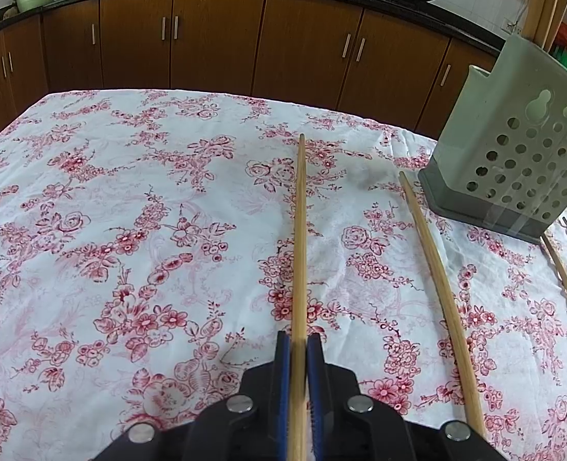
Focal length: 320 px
Looking at this photo, is the long bamboo chopstick located at (299, 239) or the spot at (67, 427) farther from where the picture was taken?
A. the spot at (67, 427)
B. the long bamboo chopstick located at (299, 239)
Answer:
B.
Which one is less deep in the scene, the floral tablecloth located at (92, 239) or the spot at (384, 19)?
A. the spot at (384, 19)
B. the floral tablecloth located at (92, 239)
Answer:
B.
Is it the spot at (450, 373) or the pale green perforated utensil holder located at (528, 158) that's closer to the camera?
A. the pale green perforated utensil holder located at (528, 158)
B. the spot at (450, 373)
Answer:
B.
How far does the spot at (366, 61) sit from the floral tablecloth located at (92, 239)?
A. 128 cm
B. 58 cm
Answer:
A.
distance from camera to the spot at (312, 386)?
A. 9 cm
B. 6 cm
Answer:
A.
What depth does the camera see the spot at (366, 61) at?
A. 113 cm
B. 244 cm
Answer:
A.
